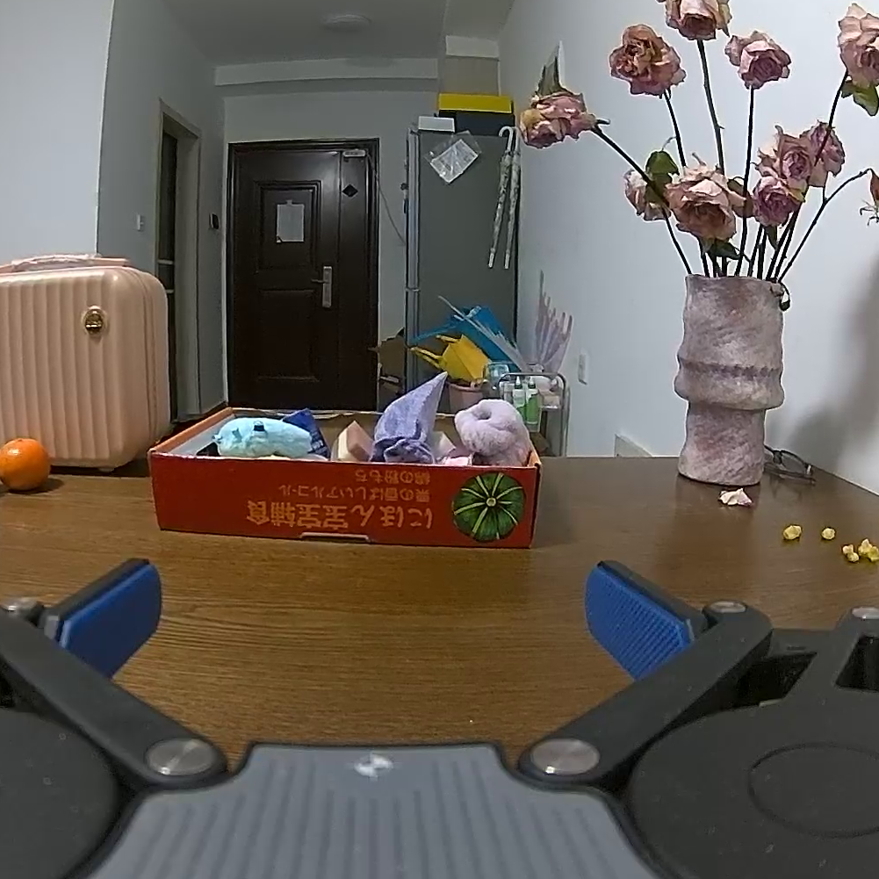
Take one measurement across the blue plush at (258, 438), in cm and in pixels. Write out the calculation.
True size ≈ 8.7 cm
Endpoints: (216, 438), (311, 438)
Apparent size = 311 − 216 = 95 px
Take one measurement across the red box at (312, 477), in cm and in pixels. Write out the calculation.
True size ≈ 32.1 cm
Endpoints: (149, 467), (537, 492)
Apparent size = √((537 − 149)² + (492 − 467)²) = 389 px
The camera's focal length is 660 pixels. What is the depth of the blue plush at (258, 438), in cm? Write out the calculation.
Depth = focal length × true size / apparent size = 660 × 8.7 / 95 = 60.4 cm
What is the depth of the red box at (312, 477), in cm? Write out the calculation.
Depth = focal length × true size / apparent size = 660 × 32.1 / 389 = 54.5 cm
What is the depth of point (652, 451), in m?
1.436
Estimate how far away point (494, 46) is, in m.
3.491
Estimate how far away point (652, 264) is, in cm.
142.0
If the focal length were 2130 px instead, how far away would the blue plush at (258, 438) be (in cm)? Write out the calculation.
Depth = focal length × true size / apparent size = 2130 × 8.7 / 95 = 195.1 cm
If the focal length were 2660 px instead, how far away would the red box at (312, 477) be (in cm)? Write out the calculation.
Depth = focal length × true size / apparent size = 2660 × 32.1 / 389 = 219.5 cm
